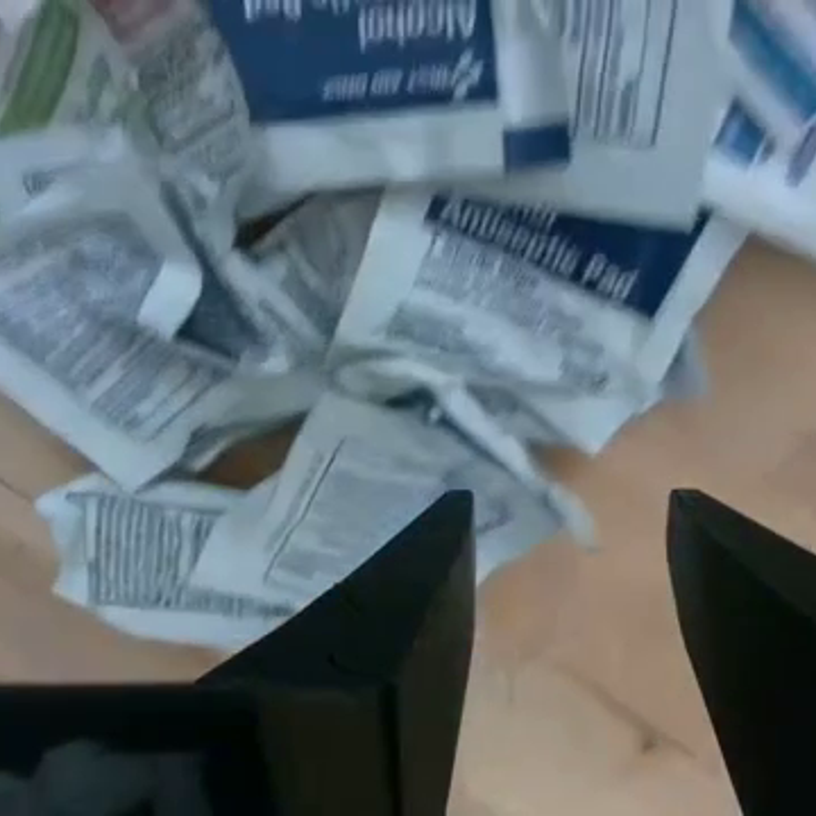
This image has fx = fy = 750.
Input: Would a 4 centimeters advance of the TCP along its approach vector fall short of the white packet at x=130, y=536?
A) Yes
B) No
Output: B
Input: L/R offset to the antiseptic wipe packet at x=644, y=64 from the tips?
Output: Right 0.6 centimeters.
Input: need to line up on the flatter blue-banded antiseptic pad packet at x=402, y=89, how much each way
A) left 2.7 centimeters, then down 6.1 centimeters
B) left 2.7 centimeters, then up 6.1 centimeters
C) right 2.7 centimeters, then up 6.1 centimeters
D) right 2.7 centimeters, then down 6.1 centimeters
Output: B
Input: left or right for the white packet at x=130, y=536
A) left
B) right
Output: A
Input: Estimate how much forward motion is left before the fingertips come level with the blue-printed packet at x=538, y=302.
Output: 1.7 centimeters.
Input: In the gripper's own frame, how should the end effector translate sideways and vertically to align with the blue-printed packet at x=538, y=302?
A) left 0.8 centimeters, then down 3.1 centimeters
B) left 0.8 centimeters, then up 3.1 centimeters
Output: B
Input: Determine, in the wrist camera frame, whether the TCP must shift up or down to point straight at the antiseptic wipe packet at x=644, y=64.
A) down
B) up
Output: B
